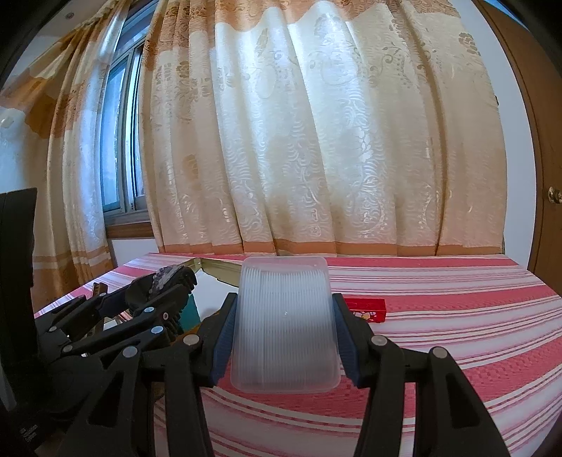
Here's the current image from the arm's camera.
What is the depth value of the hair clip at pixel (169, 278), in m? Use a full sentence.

The estimated depth of the hair clip at pixel (169, 278) from the camera is 0.165 m.

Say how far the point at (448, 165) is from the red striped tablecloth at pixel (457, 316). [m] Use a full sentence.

The distance separating the point at (448, 165) and the red striped tablecloth at pixel (457, 316) is roughly 0.334 m.

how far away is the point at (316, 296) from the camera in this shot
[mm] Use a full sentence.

Looking through the camera, the point at (316, 296) is about 113 mm away.

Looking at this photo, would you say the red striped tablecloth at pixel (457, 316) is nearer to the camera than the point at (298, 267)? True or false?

False.

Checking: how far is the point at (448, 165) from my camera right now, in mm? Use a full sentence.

The estimated depth of the point at (448, 165) from the camera is 359 mm.

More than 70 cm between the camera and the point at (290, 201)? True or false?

False.

